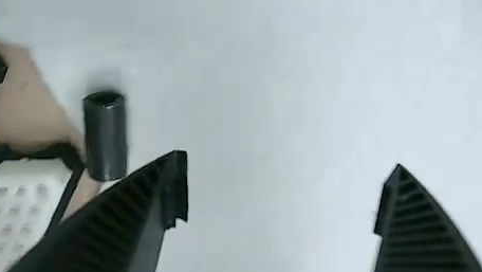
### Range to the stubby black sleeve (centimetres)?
19.1

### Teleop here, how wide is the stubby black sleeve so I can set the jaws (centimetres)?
1.6

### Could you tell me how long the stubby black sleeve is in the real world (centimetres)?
3.8

